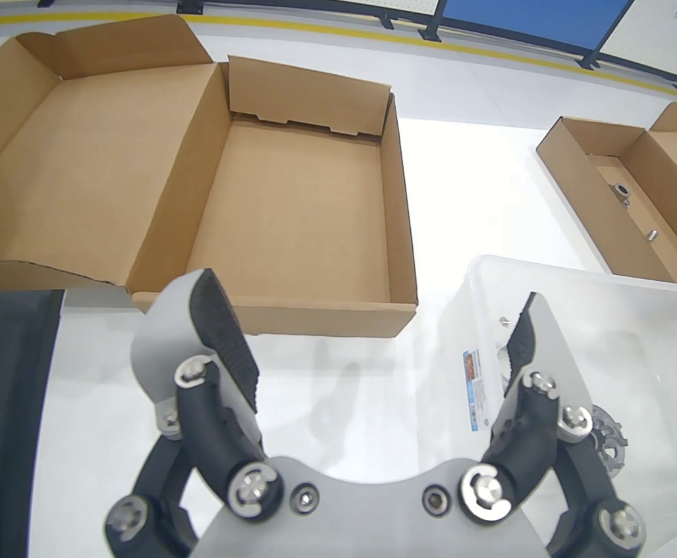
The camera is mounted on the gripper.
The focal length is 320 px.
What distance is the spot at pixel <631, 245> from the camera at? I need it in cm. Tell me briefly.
Estimated at 36.6 centimetres.
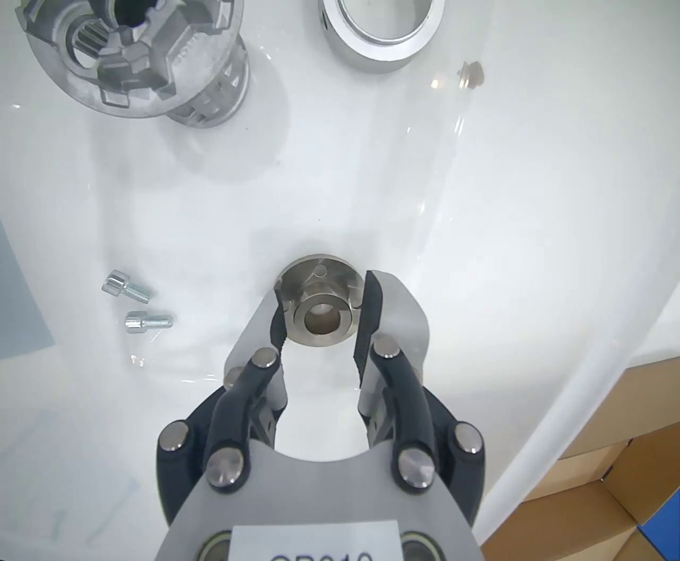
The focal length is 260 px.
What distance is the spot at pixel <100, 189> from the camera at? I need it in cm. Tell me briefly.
Estimated at 11.7 centimetres.
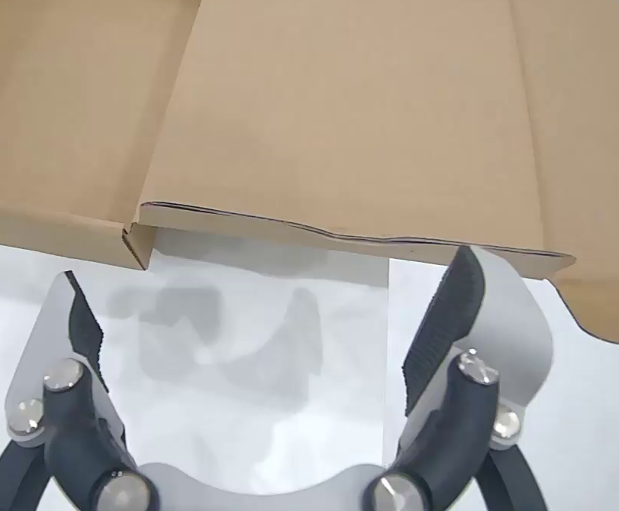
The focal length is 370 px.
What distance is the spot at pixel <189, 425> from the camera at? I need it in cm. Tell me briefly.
Estimated at 21.5 centimetres.
